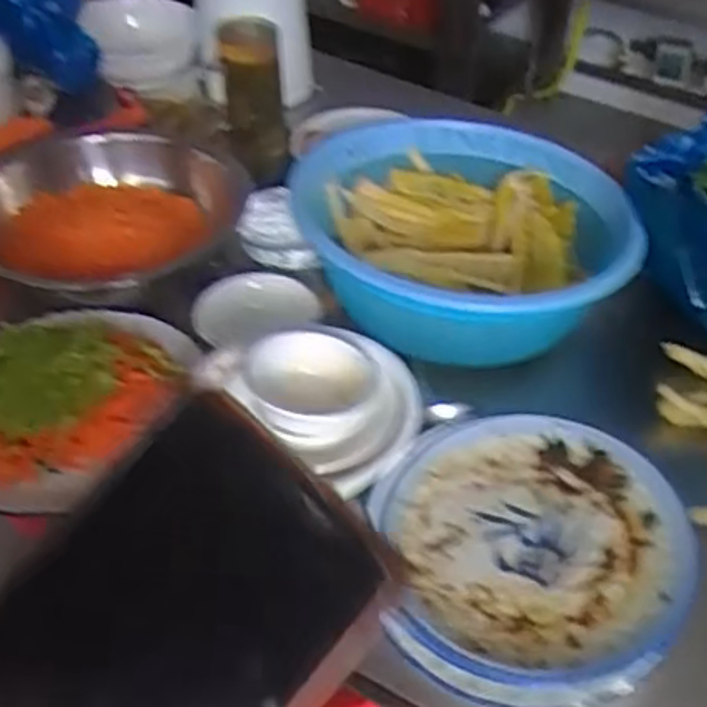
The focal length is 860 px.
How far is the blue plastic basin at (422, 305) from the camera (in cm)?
90.3
